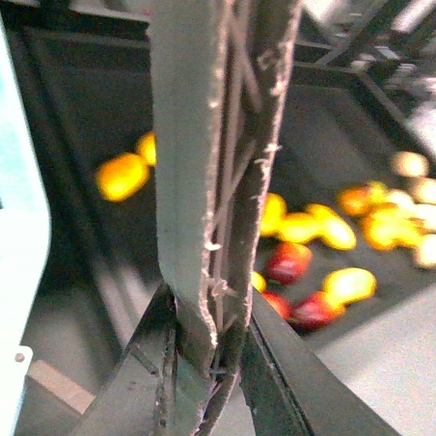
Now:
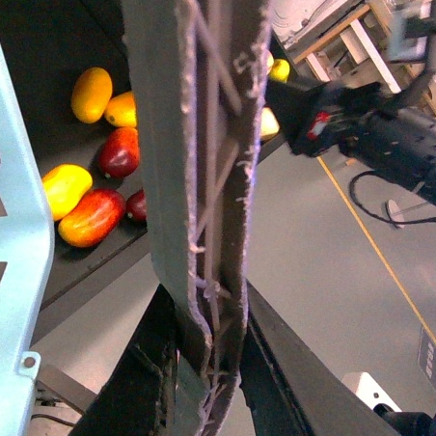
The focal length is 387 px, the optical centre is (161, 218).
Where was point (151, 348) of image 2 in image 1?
on the gripper
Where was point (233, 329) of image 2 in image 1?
on the gripper
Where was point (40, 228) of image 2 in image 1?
moved
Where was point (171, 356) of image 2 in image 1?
on the gripper
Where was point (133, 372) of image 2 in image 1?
on the gripper
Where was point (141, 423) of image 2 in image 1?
on the gripper
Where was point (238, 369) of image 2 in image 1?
on the gripper
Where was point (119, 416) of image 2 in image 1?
on the gripper
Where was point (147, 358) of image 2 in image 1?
on the gripper
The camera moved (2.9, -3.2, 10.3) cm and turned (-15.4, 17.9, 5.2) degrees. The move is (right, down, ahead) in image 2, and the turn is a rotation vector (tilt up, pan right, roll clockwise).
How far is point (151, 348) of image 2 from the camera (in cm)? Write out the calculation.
In image 1: it moves with the camera, so can't triangulate
Depth by eye ≈ 7.0 cm
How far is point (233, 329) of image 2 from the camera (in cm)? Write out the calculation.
In image 1: it moves with the camera, so can't triangulate
Depth by eye ≈ 7.7 cm
